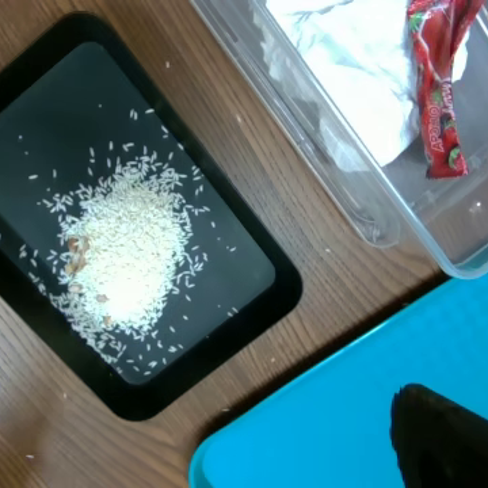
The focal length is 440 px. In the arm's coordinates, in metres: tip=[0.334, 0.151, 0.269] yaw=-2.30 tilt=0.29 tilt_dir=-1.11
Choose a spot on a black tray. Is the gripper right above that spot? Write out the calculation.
Black tray: pixel (25, 129)
Where the gripper would land: (148, 223)
Error right in the picture ≈ -0.096 m
Error up in the picture ≈ 0.074 m
Picture right, in the arm's axes = (cos(yaw), sin(yaw)) = (cos(-2.30), sin(-2.30)) = (-0.666, -0.746)
Picture up, in the arm's axes = (-sin(yaw), cos(yaw)) = (0.746, -0.666)
Move = error right × picture right + error up × picture up = -0.096 × (-0.666, -0.746) + 0.074 × (0.746, -0.666) = (0.119, 0.022) m
New position = tip + move = (0.334, 0.151) + (0.119, 0.022) = (0.453, 0.173) m
Distance to move = √(0.119² + 0.022²) = 0.121 m
Lined up (within 0.02 m)? 0.121 ≥ 0.02, so no
